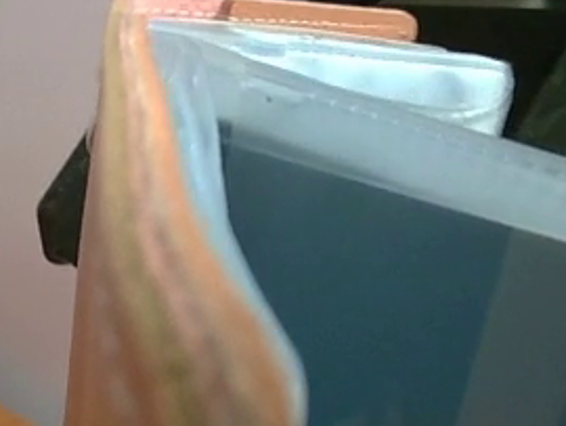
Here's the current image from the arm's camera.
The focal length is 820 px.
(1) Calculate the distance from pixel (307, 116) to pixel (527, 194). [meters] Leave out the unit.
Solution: 0.022
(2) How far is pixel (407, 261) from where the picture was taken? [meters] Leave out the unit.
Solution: 0.087
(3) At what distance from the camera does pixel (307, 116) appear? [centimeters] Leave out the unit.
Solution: 8.7
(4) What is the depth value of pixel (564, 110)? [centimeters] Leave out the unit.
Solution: 15.5
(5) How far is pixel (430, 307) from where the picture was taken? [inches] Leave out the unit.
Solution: 3.5
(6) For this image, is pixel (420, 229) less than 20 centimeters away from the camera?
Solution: yes
